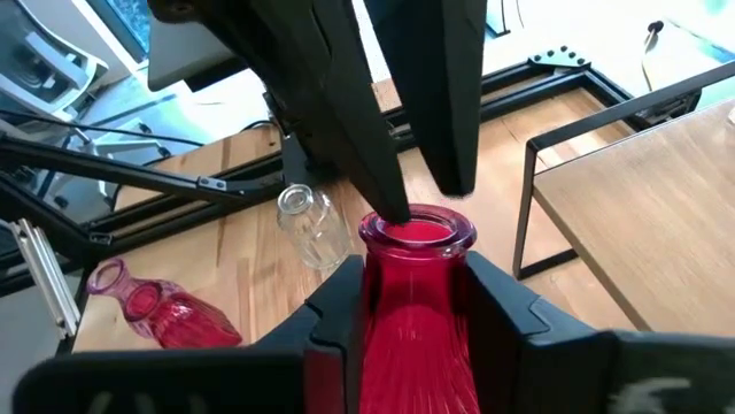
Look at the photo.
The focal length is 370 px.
Looking through the camera, the spot at (493, 114) is about 0.508 meters away.
The spot at (665, 60) sits 1.688 meters from the camera.
The range from the camera to the spot at (299, 246) is 0.415 meters.
